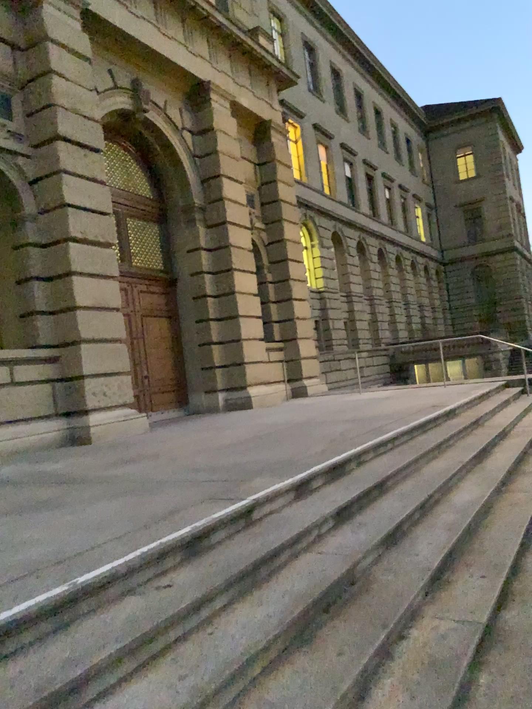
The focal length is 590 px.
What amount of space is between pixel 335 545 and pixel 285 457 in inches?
55.6

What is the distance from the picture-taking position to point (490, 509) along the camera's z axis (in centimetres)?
464

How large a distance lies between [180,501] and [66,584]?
1356mm

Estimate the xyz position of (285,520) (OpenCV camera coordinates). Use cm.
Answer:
(12, 101, 342)

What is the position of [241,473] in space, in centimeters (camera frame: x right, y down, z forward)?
(-17, 92, 428)

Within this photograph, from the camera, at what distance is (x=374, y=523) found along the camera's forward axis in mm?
3689

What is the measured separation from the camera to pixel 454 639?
8.71ft

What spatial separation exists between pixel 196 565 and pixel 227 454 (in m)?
2.22

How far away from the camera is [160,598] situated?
95.7 inches

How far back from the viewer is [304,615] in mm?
2682

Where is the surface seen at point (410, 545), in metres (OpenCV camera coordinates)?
(0.88, 1.21, 3.58)

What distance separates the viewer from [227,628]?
7.74ft

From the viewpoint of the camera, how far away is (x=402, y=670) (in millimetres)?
2445

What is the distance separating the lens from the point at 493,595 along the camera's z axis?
10.5 ft

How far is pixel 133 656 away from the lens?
6.94ft

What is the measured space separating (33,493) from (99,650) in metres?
2.58
